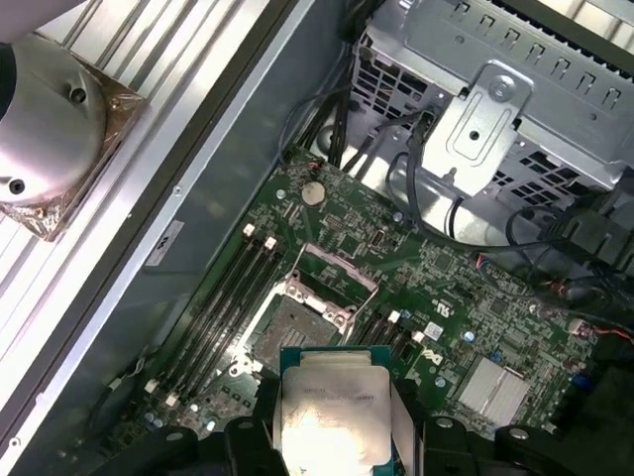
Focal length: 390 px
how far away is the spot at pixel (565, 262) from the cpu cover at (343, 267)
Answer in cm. The cpu cover at (343, 267) and the spot at pixel (565, 262) are 18.6 cm apart.
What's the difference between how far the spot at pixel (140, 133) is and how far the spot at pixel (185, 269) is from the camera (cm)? Measured from the camera, the spot at pixel (140, 133) sits behind the spot at pixel (185, 269) by 8.3 cm.
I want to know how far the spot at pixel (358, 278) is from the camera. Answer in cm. The depth of the spot at pixel (358, 278) is 32.2 cm.
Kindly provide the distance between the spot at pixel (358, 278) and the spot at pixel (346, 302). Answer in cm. The direct distance between the spot at pixel (358, 278) and the spot at pixel (346, 302) works out to 2.4 cm.
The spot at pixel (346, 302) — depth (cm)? The distance between the lens and the spot at pixel (346, 302) is 32.8 cm.
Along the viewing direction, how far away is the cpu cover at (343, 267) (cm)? The camera is separated from the cpu cover at (343, 267) by 32.5 cm.
